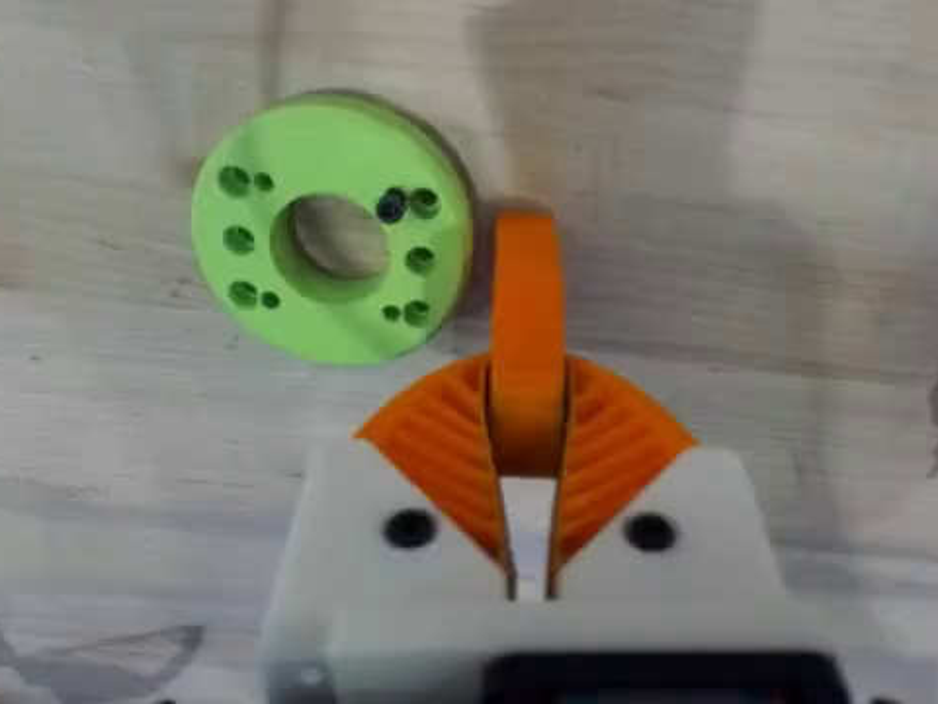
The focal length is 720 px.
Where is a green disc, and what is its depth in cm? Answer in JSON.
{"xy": [329, 145], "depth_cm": 21.0}
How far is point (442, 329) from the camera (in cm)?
26.2
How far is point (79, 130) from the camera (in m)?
0.229
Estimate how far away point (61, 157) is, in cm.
23.4
